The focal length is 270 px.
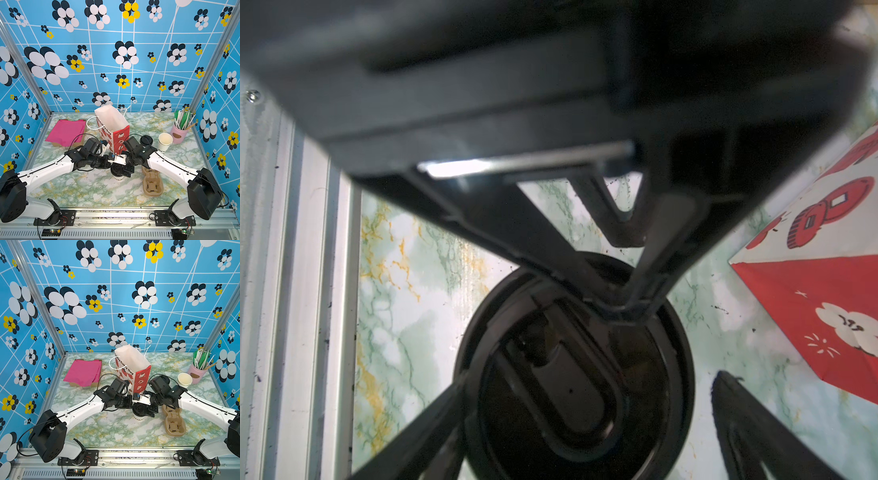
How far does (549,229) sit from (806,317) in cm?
20.8

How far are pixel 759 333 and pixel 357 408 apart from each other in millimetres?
304

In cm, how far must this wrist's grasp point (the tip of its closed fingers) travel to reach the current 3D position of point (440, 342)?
15.8

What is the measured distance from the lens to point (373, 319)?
8.76 inches

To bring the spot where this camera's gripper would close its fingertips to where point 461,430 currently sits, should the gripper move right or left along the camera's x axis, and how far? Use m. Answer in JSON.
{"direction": "left", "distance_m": 0.042}

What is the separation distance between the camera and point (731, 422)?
0.075m

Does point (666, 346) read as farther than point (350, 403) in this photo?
No

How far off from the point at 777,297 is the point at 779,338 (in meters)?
0.040

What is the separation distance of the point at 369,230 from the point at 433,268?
5.9cm

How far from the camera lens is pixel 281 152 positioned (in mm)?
246

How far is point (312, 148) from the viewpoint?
0.245 meters

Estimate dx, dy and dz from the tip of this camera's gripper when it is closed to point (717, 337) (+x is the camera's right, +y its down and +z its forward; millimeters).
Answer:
(113, 24, 102)

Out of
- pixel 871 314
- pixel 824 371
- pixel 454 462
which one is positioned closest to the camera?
pixel 454 462

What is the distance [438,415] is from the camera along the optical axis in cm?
7.6

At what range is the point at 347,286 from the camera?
22.8 cm

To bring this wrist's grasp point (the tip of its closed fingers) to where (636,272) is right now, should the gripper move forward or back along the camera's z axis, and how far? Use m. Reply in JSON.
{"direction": "back", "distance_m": 0.023}

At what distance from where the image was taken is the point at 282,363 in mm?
224

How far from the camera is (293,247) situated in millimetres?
235

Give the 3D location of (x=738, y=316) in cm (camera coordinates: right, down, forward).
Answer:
(14.4, 5.7, 19.8)

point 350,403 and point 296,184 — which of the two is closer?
point 350,403

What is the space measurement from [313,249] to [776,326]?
0.367m

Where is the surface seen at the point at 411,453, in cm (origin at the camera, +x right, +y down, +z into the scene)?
(-3.2, 4.4, 6.6)

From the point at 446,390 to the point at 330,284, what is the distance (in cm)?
20.3

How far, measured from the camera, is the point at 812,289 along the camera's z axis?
14.5 centimetres

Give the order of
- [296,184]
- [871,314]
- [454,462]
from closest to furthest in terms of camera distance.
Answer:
[454,462], [871,314], [296,184]

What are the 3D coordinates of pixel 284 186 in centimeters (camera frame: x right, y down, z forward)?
(-21.5, -4.0, 24.2)

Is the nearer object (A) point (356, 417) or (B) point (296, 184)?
(A) point (356, 417)
